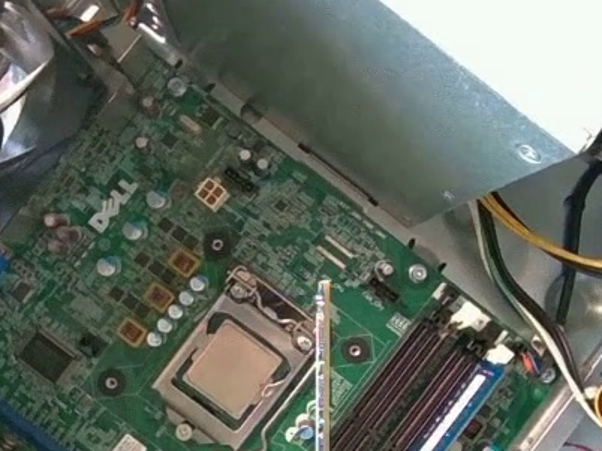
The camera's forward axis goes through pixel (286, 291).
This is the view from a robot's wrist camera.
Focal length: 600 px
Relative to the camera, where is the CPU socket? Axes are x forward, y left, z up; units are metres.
(0.254, 0.020, -0.031)
